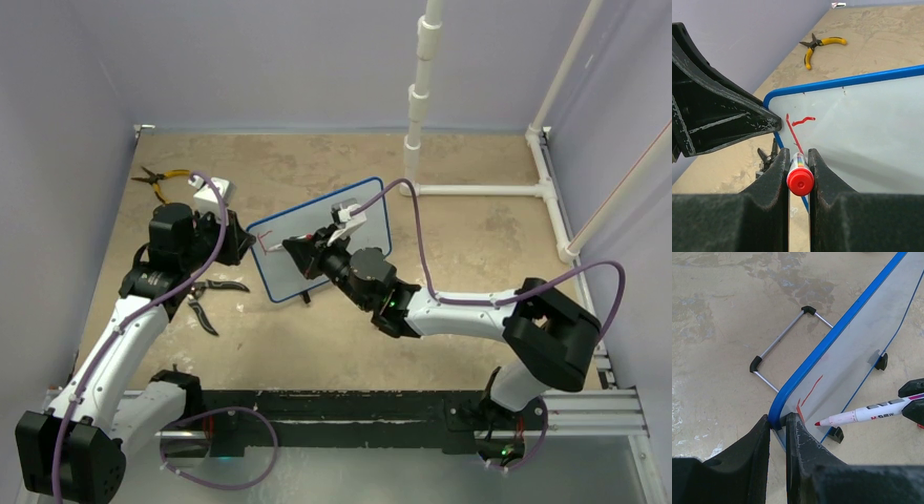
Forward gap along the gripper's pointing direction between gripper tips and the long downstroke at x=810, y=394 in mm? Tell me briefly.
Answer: Roughly 15 mm.
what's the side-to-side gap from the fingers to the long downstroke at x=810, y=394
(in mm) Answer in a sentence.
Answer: It comes to 19 mm to the right.
